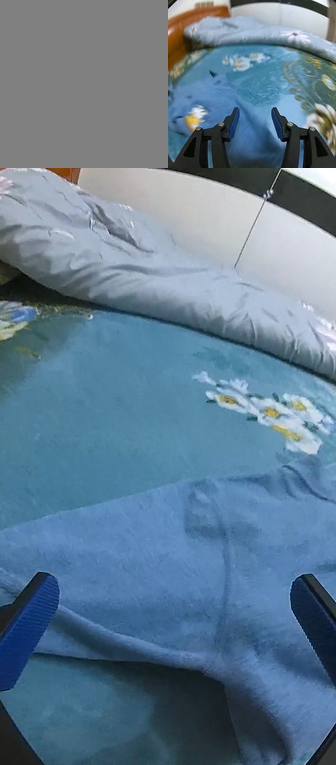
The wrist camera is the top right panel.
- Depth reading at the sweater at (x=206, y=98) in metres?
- 0.203 metres
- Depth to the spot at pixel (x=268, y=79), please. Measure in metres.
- 0.240 metres
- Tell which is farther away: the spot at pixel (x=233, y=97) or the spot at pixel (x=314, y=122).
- the spot at pixel (x=233, y=97)
